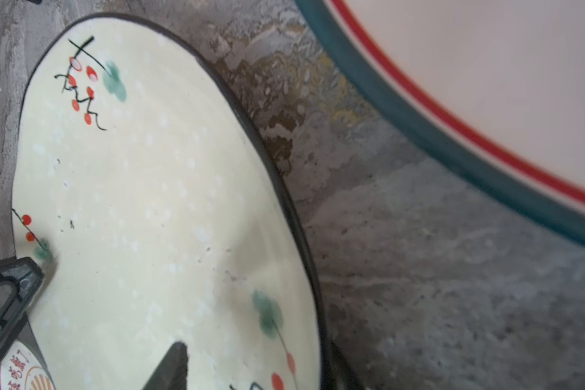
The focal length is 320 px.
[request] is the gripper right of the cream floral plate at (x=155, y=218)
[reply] yes
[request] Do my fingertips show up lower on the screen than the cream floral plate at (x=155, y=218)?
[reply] yes
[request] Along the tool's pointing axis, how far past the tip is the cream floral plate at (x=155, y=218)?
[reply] roughly 4.7 cm
